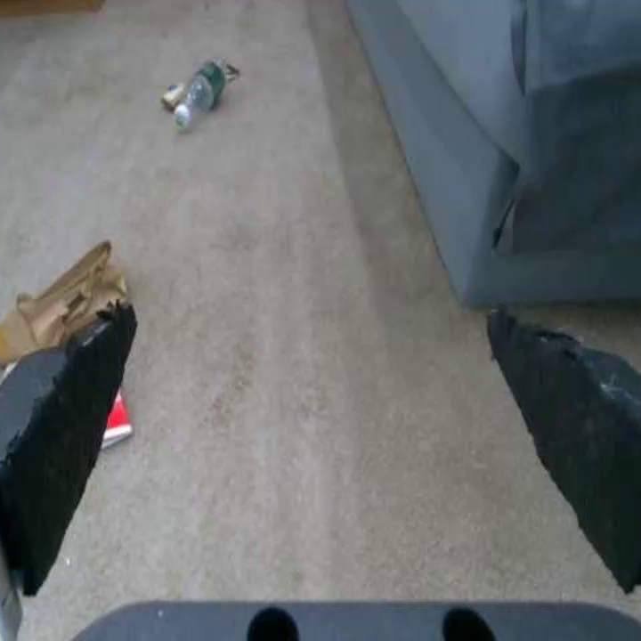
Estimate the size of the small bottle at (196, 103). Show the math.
True size ≈ 15.5 cm
Opposite edges: (182, 129), (219, 65)
Size in the image = √((219 - 182)² + (129 - 65)²) = 74 px
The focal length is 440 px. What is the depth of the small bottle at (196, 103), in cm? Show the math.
Distance from the camera = focal length · true size / size in the image = 440 · 15.5 / 74 = 92.2 cm
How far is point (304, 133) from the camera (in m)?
0.872
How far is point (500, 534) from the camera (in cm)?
41.3
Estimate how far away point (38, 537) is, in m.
0.071
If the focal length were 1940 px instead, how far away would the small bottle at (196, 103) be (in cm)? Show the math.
Distance from the camera = focal length · true size / size in the image = 1940 · 15.5 / 74 = 406.4 cm
